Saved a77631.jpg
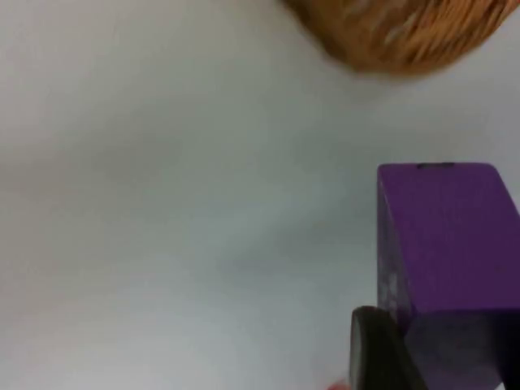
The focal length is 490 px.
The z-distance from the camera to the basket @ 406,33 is 15.4 inches.
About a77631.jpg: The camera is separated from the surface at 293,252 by 14.3 inches.
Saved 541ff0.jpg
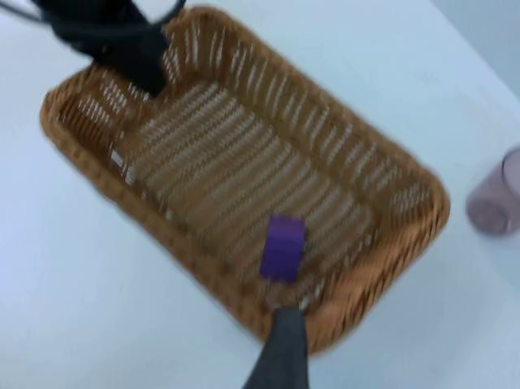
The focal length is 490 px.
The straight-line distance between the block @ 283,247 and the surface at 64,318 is 8.5 inches.
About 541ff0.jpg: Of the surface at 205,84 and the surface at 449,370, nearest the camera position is the surface at 449,370.
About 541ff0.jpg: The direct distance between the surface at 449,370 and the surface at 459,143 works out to 10.2 inches.
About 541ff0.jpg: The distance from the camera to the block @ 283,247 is 18.3 inches.
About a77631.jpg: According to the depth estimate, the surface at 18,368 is 12.8 inches from the camera.
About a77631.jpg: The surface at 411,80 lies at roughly 15.6 inches from the camera.
